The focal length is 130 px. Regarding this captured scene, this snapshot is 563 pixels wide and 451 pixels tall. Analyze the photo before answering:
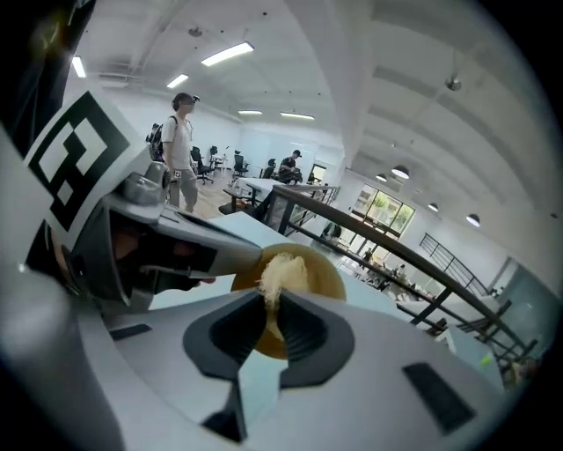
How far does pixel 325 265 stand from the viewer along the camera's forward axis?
12.2cm

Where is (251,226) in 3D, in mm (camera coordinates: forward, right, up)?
(854, -152, -14)

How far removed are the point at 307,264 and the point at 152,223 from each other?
13.2cm

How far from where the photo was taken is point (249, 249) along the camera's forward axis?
11.9 centimetres

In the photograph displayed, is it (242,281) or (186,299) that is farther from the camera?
(186,299)

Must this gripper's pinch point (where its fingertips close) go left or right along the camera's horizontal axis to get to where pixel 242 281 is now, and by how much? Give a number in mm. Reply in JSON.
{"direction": "left", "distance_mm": 26}

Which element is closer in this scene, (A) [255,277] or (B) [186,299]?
(A) [255,277]

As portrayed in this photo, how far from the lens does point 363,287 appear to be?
60.4 cm

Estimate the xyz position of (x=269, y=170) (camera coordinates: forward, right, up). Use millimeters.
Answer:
(2612, -99, 1112)

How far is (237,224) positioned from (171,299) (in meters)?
0.57

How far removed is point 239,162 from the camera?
16.715ft

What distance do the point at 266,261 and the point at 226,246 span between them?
0.161ft

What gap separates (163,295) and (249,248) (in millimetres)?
430

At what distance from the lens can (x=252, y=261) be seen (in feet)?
0.40

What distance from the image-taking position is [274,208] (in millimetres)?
1054

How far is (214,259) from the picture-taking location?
0.09m

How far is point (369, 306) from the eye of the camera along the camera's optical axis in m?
0.49

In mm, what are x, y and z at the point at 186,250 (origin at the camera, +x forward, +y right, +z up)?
(79, -60, -18)

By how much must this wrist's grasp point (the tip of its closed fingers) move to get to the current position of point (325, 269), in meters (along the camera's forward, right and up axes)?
(0.015, 0.056, 0.010)

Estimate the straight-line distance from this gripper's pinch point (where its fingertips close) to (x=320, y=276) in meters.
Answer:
0.06

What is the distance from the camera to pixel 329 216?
80.8cm

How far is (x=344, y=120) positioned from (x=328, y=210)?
1883 mm

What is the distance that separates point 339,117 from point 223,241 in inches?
94.78
